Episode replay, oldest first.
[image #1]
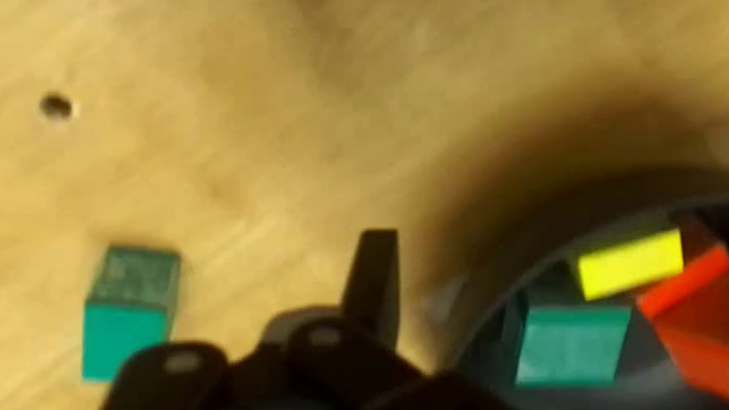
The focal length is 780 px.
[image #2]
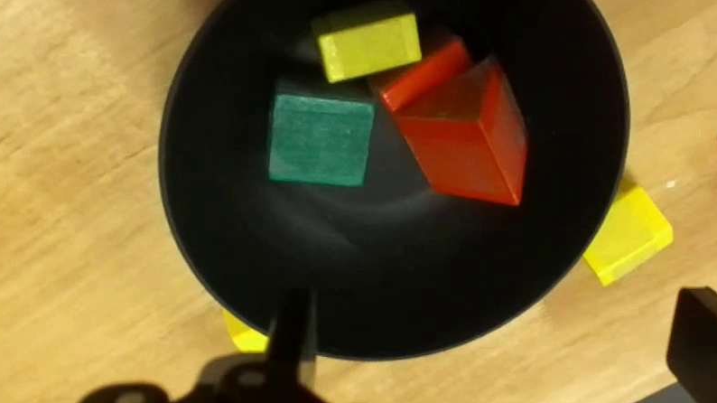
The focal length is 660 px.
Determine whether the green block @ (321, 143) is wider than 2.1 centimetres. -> Yes
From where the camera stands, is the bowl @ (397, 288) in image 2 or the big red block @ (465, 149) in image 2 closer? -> The big red block
